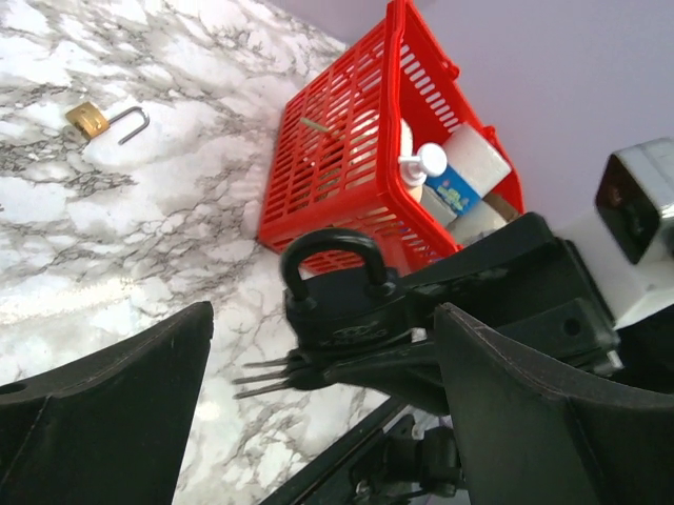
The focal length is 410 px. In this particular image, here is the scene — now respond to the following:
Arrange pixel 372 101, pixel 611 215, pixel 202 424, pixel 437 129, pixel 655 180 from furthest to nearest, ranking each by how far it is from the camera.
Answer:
pixel 437 129, pixel 372 101, pixel 202 424, pixel 611 215, pixel 655 180

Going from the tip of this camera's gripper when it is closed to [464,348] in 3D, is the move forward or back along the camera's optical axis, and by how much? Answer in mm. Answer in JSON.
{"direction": "back", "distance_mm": 37}

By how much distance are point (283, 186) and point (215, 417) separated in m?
0.290

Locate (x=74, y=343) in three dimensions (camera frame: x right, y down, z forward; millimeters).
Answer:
(-231, 75, 355)

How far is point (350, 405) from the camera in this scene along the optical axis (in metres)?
0.626

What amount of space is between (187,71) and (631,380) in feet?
1.835

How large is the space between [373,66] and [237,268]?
29.6 centimetres

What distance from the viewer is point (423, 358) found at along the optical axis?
0.633 ft

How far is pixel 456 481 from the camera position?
1.799ft

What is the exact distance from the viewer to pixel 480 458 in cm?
10.1

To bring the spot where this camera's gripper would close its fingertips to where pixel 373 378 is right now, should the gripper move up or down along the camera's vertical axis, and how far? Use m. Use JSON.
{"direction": "down", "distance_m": 0.042}

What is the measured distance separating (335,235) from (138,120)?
39.7 centimetres

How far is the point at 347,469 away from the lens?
0.587 m

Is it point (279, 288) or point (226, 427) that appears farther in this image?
point (279, 288)

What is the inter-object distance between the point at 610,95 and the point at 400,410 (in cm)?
64.9

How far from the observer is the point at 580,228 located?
20.7cm

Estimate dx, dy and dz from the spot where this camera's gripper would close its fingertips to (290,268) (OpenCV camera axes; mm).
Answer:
(-13, -14, 14)

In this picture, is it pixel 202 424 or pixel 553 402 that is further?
pixel 202 424

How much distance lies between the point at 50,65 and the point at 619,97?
80.5 centimetres

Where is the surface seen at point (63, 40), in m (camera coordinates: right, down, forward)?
(-0.276, -0.217, 0.408)

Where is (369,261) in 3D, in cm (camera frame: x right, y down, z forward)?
(1.1, 0.2, 16.2)

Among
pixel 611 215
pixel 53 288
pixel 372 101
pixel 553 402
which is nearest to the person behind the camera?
pixel 553 402

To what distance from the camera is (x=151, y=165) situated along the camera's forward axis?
45.3 cm

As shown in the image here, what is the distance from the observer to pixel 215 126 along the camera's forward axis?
21.30 inches

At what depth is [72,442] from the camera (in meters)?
0.072

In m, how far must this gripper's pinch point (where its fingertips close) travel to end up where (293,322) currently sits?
0.041

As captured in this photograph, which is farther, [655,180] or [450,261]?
[450,261]
